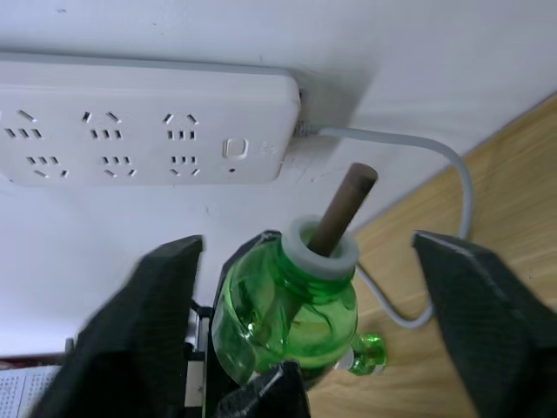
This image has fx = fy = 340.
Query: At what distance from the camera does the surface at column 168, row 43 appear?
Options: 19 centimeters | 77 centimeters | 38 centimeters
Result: 19 centimeters
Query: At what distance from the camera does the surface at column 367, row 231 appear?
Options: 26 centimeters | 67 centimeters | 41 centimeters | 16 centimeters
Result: 41 centimeters
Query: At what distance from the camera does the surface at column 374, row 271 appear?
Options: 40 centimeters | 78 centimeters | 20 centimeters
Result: 40 centimeters
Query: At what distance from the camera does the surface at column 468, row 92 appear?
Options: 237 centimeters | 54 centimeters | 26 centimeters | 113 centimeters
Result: 26 centimeters
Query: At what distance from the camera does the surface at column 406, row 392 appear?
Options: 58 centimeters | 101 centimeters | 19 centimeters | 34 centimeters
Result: 34 centimeters
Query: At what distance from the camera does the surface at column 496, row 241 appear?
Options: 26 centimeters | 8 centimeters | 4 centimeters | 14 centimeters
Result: 26 centimeters
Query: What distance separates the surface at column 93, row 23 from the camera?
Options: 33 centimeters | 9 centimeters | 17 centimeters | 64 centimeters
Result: 17 centimeters
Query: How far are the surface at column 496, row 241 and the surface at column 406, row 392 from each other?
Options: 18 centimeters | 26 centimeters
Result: 18 centimeters
